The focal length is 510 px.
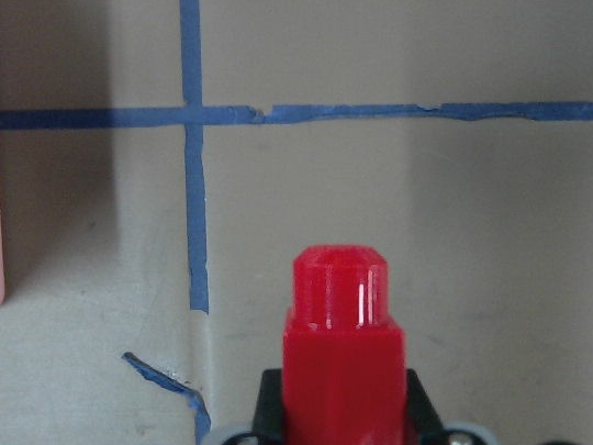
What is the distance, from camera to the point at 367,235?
0.910 ft

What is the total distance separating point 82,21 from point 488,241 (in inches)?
9.59

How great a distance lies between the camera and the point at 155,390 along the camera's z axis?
0.932 feet

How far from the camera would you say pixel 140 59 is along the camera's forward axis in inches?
10.43

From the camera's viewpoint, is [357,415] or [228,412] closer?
[357,415]

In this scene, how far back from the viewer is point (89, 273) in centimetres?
27.6

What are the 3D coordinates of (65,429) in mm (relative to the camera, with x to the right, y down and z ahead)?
(-128, 115, 286)

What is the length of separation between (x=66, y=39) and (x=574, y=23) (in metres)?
0.267

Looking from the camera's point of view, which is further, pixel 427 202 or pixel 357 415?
pixel 427 202

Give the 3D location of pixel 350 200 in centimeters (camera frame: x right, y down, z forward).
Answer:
(2.9, -1.2, 27.5)

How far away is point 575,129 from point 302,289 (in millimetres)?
208

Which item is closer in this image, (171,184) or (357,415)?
(357,415)

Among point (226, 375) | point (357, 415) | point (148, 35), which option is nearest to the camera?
point (357, 415)

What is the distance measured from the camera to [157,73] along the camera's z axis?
26.6cm

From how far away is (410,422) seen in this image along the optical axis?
12.8cm

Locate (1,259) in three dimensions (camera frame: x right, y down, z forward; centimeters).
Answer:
(-15.4, 2.0, 26.8)

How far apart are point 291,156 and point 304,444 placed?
0.547 feet

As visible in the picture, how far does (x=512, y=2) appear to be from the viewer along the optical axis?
0.266 metres

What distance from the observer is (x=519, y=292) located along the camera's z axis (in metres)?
0.283

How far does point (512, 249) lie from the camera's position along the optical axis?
0.918 feet

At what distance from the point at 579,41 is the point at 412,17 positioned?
91mm

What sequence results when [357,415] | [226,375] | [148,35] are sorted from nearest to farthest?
[357,415] → [148,35] → [226,375]

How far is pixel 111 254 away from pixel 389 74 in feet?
0.579
